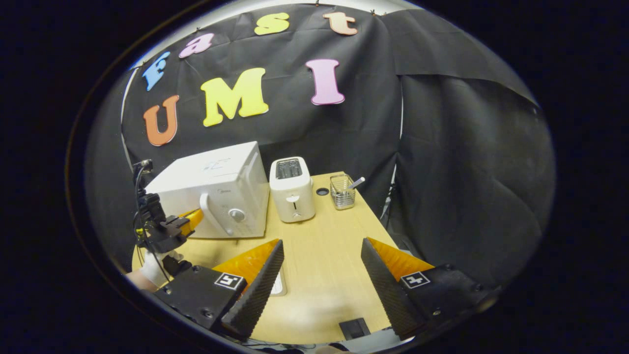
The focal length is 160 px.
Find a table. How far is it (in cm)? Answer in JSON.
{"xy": [319, 275], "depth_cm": 32.8}
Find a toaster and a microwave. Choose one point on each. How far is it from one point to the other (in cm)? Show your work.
Toaster: at (293, 189), depth ≈ 44.2 cm
Microwave: at (216, 189), depth ≈ 32.1 cm
Offset across the image ≈ 17.3 cm
Depth offset = 44.2 - 32.1 = 12.1 cm
Total distance = √(offset across the image² + depth offset²) = √(17.3² + 12.1²) = 21.1 cm
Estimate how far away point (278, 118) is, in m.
0.725
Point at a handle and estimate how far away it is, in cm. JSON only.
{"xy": [210, 215], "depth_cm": 32.4}
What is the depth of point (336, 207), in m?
0.550
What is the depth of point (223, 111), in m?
0.646
